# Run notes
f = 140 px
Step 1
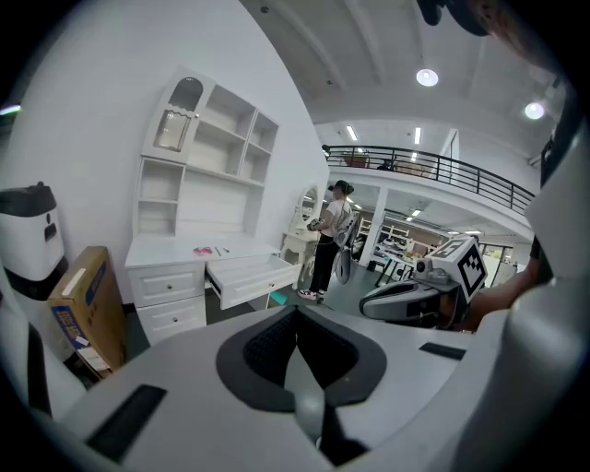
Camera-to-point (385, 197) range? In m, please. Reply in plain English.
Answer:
From where the picture was taken, point (385, 197) is about 3.58 m away.
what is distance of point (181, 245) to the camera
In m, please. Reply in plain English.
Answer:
The camera depth at point (181, 245) is 0.73 m.
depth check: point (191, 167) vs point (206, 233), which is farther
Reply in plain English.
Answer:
Of point (191, 167) and point (206, 233), the one sitting further away is point (206, 233).
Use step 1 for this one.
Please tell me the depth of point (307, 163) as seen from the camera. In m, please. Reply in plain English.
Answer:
The camera is separated from point (307, 163) by 2.05 m.
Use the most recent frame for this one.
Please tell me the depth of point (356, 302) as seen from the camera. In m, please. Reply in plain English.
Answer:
Point (356, 302) is at a depth of 2.00 m.
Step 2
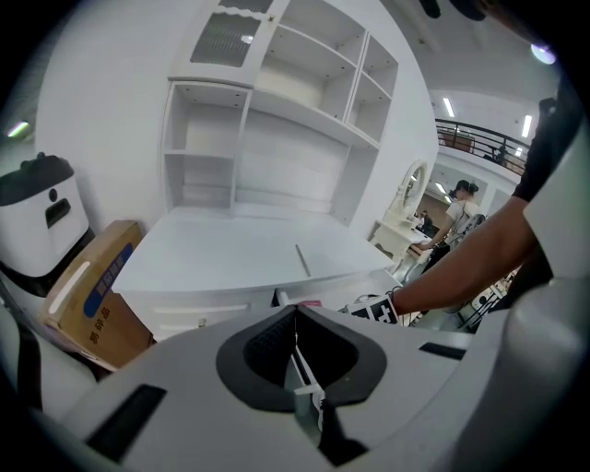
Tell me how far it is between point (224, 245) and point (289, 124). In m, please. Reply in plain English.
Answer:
From point (224, 245) to point (289, 124) it is 0.71 m.
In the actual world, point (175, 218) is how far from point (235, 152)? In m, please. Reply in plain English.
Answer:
From point (175, 218) to point (235, 152) it is 0.34 m.
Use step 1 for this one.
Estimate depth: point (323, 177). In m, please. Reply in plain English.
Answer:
From where the picture was taken, point (323, 177) is about 2.54 m away.
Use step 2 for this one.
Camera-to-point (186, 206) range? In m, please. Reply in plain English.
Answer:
Relative to the camera, point (186, 206) sits at a depth of 0.55 m.
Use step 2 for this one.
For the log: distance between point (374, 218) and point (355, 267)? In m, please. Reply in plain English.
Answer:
Between point (374, 218) and point (355, 267), the distance is 1.15 m.
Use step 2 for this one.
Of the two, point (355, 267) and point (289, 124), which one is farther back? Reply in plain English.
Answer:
Comparing how far point (355, 267) and point (289, 124) are from the camera, the farther is point (289, 124).
